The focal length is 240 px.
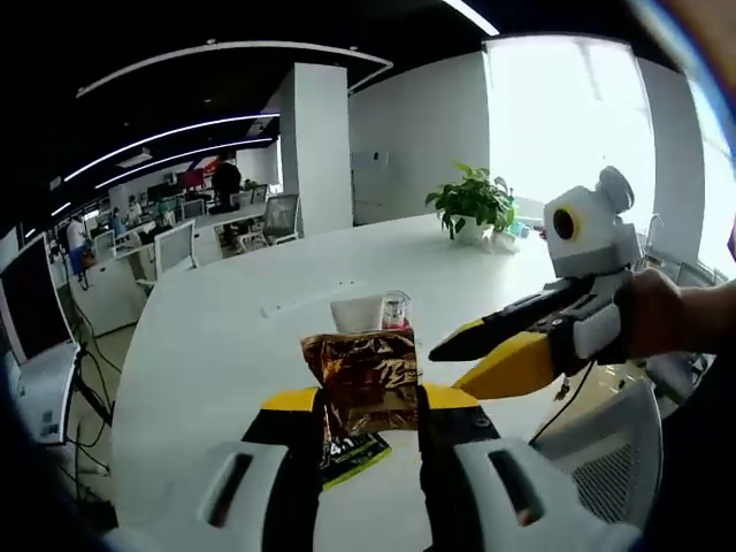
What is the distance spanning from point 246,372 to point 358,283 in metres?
0.40

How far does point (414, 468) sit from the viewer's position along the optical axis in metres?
0.23

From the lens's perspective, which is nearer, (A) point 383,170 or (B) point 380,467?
(B) point 380,467

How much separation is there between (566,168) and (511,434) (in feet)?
7.60

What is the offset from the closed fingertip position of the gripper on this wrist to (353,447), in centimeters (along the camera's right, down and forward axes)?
(-2.2, 17.6, 13.6)

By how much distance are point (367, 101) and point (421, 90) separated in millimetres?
1130

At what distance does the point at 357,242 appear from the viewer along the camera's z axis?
1.08m

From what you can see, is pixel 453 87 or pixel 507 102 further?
pixel 453 87

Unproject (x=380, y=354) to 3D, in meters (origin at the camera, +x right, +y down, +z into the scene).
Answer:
(0.004, 0.039, 0.117)

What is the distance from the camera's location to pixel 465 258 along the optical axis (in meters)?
0.86

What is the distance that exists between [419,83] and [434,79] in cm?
24.9

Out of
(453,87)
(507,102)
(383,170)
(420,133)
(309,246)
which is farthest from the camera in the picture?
(383,170)

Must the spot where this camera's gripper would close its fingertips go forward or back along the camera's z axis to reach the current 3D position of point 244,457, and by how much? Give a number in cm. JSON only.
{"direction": "back", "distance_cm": 7.5}

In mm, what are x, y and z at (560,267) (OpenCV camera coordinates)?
(150, -7, 151)

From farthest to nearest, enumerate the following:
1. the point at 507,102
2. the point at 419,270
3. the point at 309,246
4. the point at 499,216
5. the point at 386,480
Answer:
the point at 507,102 > the point at 309,246 > the point at 499,216 > the point at 419,270 > the point at 386,480

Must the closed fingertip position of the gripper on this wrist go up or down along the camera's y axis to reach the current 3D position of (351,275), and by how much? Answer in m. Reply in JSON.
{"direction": "up", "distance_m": 0.052}

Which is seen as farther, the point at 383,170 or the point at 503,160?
the point at 383,170

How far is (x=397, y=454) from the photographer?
25.1cm

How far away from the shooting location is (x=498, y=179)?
0.97 metres

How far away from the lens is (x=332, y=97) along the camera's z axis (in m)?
2.43

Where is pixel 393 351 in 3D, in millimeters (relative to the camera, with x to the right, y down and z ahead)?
(10, 37, 116)

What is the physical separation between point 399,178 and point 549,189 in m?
1.96

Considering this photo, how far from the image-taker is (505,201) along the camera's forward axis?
0.88 meters

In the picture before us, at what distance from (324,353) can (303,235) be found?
9.634 ft

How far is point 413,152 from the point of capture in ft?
9.18

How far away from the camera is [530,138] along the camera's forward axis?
167.0cm

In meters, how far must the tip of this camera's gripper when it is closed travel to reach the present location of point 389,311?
0.18
